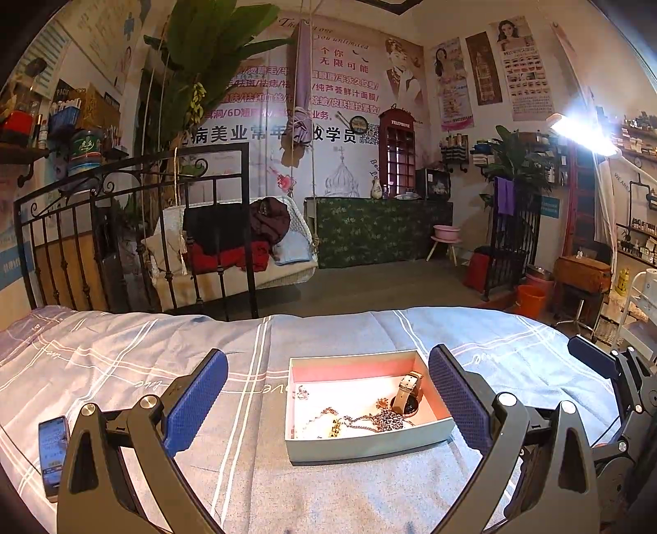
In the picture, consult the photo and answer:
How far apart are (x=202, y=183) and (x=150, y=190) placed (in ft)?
2.168

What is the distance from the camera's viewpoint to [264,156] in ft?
8.060

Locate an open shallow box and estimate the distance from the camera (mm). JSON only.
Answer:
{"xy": [369, 447], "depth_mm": 228}

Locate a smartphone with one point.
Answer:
(53, 452)

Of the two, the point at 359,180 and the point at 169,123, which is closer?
the point at 169,123

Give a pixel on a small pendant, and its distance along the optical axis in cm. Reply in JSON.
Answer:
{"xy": [302, 393], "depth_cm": 34.5}

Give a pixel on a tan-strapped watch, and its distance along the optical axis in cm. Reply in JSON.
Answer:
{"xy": [407, 394], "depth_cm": 28.5}

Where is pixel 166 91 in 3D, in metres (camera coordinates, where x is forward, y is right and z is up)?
(1.252, -1.264, 1.446)

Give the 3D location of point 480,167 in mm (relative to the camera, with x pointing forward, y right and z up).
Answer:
(2442, 1842, 1317)

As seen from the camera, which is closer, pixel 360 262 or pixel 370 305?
pixel 370 305

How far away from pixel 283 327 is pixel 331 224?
2.100m

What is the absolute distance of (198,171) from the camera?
2.201 meters

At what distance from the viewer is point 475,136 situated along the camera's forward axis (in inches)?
94.62

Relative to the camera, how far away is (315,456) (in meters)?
0.227

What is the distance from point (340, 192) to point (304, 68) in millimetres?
1604

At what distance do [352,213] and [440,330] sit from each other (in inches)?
87.00

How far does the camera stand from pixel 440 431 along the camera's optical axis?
0.768 ft

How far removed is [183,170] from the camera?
6.755 feet

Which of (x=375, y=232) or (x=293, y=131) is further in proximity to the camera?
(x=375, y=232)

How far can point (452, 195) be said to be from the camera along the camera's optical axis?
3.045m

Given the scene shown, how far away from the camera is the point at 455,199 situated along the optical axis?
9.843 ft

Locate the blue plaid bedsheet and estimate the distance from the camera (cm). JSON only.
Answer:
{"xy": [123, 369], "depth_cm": 34.6}
